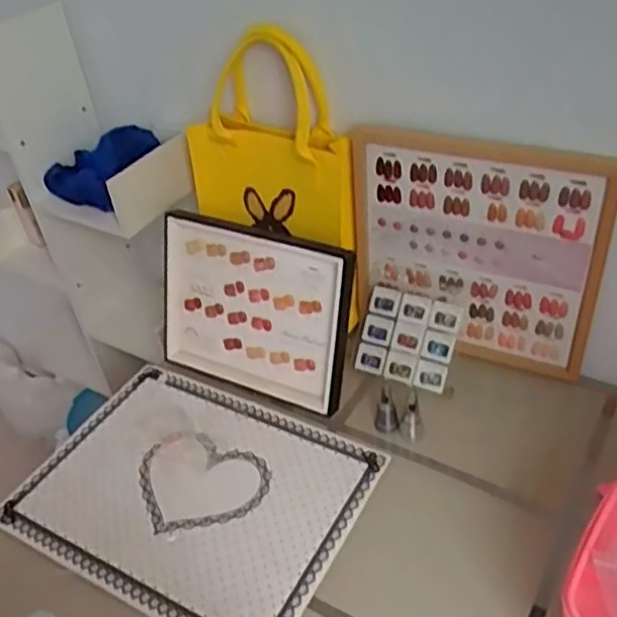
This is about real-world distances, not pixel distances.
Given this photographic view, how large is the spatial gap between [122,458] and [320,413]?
10.08 inches

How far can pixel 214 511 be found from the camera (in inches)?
30.71

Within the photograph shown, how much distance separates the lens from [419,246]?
0.876 m

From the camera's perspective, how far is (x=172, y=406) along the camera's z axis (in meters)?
0.909

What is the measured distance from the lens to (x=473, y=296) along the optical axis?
0.885 metres

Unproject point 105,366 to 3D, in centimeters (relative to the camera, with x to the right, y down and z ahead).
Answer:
(-38.8, 11.1, 128.1)

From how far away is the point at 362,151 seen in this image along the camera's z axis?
33.74 inches

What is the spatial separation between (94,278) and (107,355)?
171mm

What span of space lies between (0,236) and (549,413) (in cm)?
95.3

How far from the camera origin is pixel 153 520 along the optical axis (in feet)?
2.567

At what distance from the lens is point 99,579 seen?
0.725 metres

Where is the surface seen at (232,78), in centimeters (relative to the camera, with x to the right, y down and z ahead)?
(-10.0, -30.2, 87.4)

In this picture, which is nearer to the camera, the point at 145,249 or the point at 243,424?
the point at 243,424

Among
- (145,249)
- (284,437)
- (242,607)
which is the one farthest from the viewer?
(145,249)

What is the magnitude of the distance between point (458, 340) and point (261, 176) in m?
0.352

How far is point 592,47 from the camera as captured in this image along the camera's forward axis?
2.792 feet

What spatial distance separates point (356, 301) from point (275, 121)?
278 mm

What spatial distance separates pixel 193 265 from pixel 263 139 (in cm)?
19.4

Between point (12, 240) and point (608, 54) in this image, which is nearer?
point (608, 54)

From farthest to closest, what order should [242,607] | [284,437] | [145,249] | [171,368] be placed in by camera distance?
[145,249], [171,368], [284,437], [242,607]

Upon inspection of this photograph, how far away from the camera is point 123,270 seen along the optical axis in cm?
115.0

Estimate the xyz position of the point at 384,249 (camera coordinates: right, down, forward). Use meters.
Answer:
(0.104, -0.081, 0.911)

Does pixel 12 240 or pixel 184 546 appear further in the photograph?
pixel 12 240
